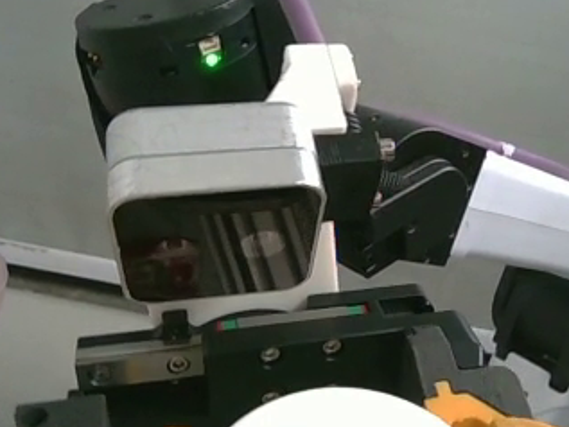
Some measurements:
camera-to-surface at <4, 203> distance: 0.858 metres.
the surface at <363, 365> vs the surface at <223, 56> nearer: The surface at <363, 365>.
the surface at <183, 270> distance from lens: 0.157 metres.
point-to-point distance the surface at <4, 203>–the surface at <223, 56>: 0.713 metres.
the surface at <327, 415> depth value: 0.090 metres.
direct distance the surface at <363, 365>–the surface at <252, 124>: 0.072 metres.
